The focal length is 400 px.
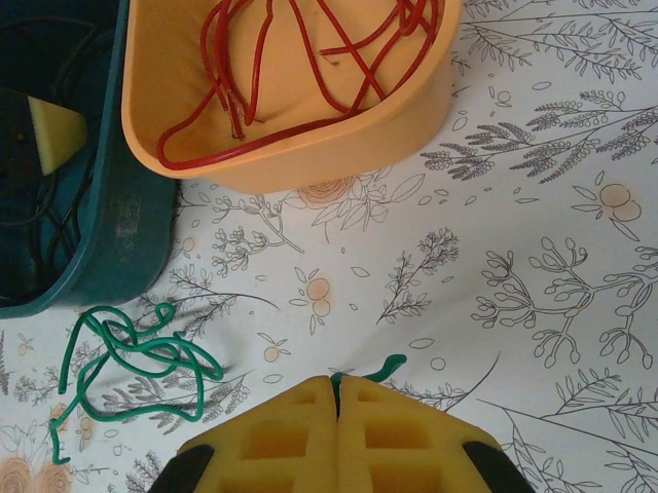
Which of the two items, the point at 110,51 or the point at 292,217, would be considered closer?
the point at 292,217

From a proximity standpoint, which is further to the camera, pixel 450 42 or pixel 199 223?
pixel 199 223

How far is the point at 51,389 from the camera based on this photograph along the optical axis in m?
0.267

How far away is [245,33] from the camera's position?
26.2 cm

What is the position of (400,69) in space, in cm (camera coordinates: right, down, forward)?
(3.6, -9.4, 21.2)

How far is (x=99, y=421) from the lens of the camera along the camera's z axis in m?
0.246

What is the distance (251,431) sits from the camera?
6.9 cm

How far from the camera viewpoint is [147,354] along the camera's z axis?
0.232m

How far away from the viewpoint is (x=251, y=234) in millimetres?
232

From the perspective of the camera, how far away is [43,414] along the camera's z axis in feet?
0.870

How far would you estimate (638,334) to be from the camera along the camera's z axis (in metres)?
0.152

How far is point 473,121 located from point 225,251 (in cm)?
15.2

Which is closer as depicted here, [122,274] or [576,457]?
[576,457]

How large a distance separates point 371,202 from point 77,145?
157mm

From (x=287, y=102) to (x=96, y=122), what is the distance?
0.170 m

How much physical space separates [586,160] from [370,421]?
0.525ft

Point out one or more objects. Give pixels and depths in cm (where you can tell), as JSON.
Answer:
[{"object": "green cable", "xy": [145, 354]}, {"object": "orange tray", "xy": [339, 154], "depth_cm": 17.3}]

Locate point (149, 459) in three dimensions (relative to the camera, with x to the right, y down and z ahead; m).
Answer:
(-0.104, 0.121, 0.226)
